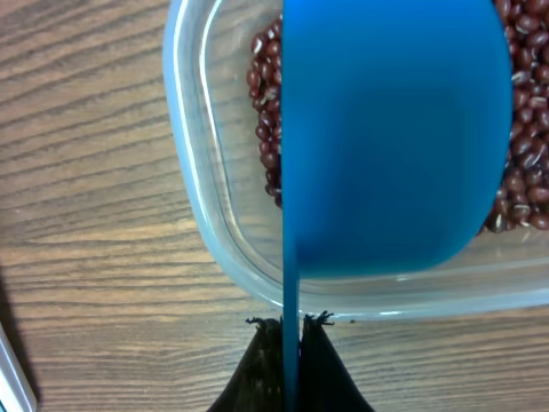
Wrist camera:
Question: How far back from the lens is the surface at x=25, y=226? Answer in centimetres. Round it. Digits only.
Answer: 20

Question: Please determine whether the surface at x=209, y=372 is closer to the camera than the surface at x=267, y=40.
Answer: no

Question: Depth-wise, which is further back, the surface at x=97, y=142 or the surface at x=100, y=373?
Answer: surface at x=100, y=373

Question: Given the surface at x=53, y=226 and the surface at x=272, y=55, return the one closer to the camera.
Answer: surface at x=272, y=55

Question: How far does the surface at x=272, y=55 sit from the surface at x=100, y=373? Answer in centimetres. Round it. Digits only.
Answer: 20

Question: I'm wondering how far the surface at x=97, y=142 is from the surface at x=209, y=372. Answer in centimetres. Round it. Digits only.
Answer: 14

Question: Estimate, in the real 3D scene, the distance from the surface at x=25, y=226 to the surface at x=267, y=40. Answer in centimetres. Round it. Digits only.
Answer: 16

